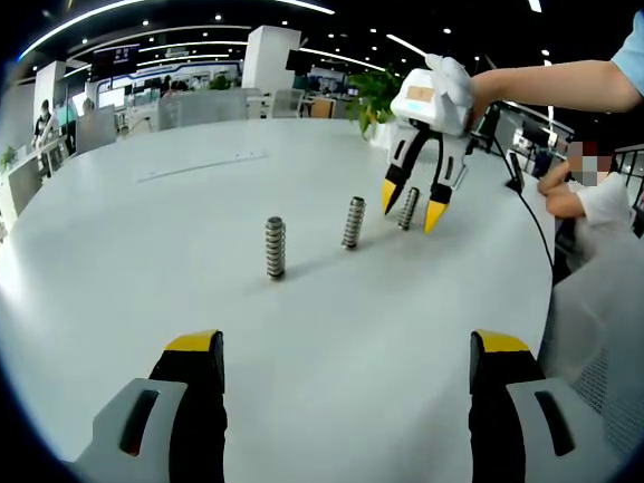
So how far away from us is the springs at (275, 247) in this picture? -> 18.6cm
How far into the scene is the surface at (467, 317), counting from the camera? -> 18.1cm
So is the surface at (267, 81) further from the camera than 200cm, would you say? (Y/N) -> Y
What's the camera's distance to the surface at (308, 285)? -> 20.4cm
